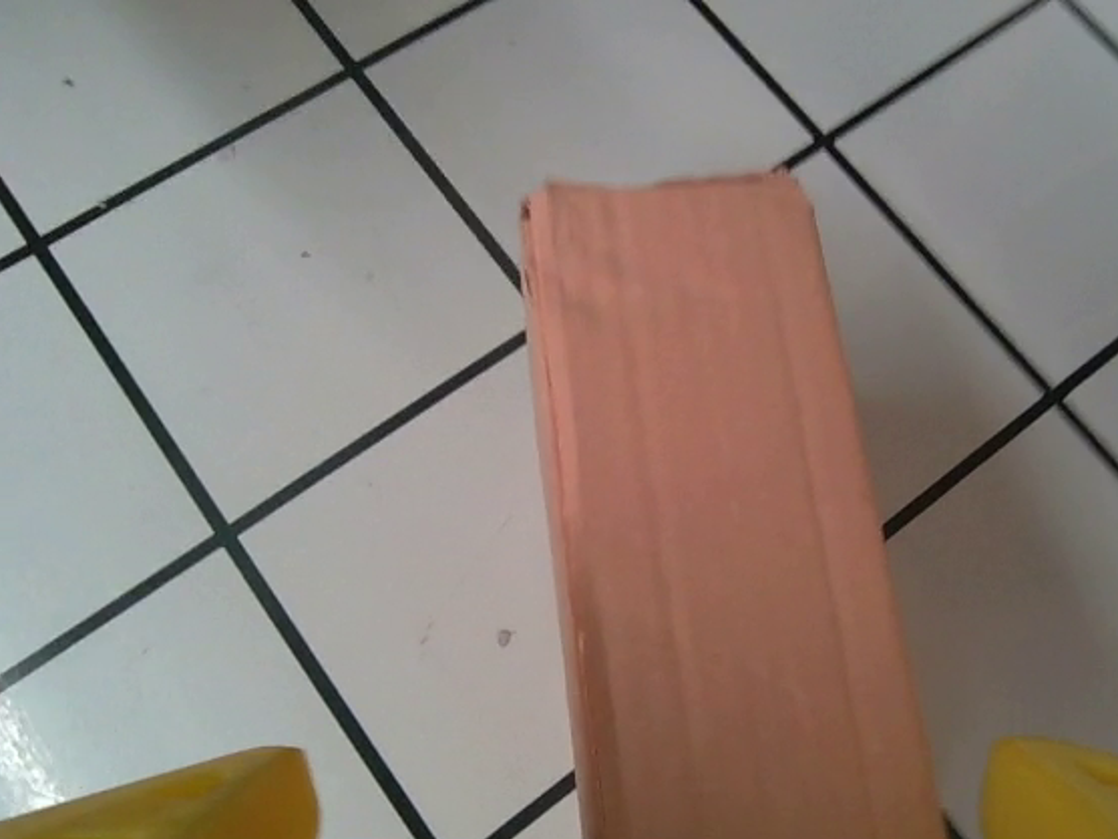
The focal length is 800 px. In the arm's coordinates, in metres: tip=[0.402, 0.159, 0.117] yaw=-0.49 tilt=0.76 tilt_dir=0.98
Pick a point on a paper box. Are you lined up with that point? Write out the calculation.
Paper box: at (722, 504)
Where the gripper would land if lowered vertically: (646, 784)
Error right in the image ≈ 0.009 m
Error up in the image ≈ 0.032 m
Image right, in the arm's axes = (cos(yaw), sin(yaw)) = (cos(-0.49), sin(-0.49)) = (0.882, -0.471)
Image up, in the arm's axes = (-sin(yaw), cos(yaw)) = (0.471, 0.882)
Move = error right × image right + error up × image up = 0.009 × (0.882, -0.471) + 0.032 × (0.471, 0.882) = (0.023, 0.024) m
New position = tip + move = (0.402, 0.159) + (0.023, 0.024) = (0.425, 0.183) m
Length of the move = √(0.023² + 0.024²) = 0.033 m
Lined up (within 0.02 m)? 0.033 ≥ 0.02, so no
